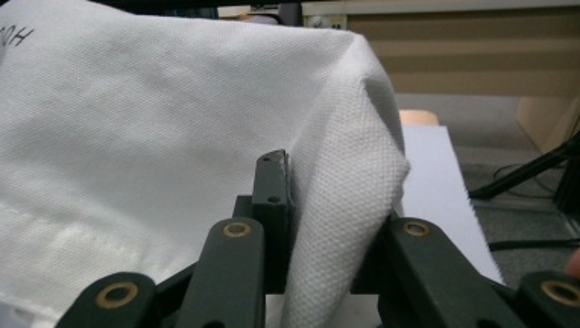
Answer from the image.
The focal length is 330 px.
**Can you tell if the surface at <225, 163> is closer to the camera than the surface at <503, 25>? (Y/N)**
Y

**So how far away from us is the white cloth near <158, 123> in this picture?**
151 mm

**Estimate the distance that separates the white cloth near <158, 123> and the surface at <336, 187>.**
104 mm

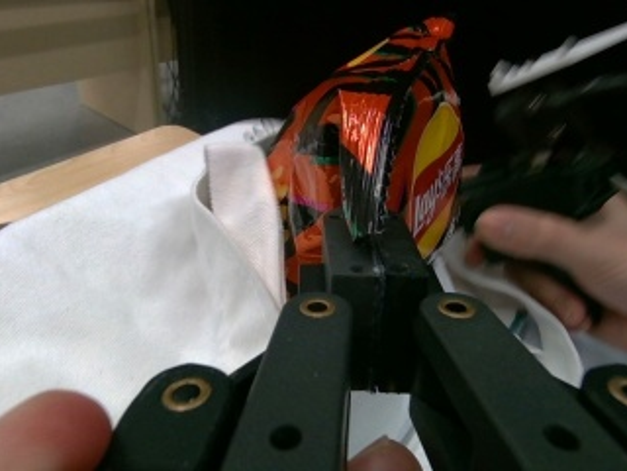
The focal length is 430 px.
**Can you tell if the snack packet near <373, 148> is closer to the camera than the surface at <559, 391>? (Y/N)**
N

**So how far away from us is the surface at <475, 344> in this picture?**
67 mm

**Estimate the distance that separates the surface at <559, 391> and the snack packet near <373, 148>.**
73 mm

